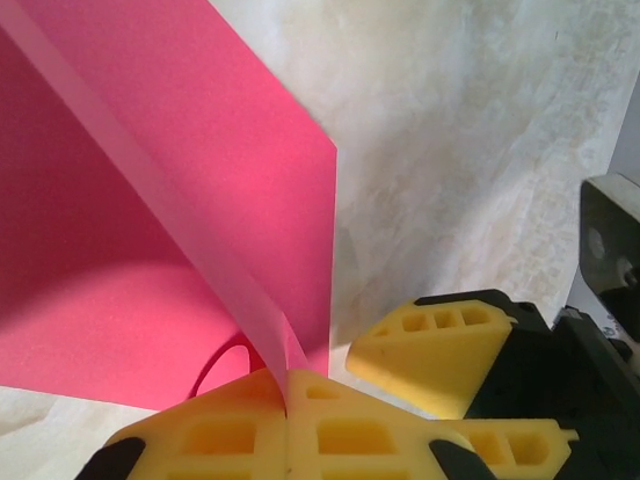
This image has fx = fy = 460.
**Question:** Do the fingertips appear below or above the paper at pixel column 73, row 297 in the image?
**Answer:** The fingertips appear below the paper at pixel column 73, row 297 in the image.

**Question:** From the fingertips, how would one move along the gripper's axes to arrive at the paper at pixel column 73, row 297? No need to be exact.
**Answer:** About 5 centimeters to the left, 1 centimeter up and 1 centimeter forward.

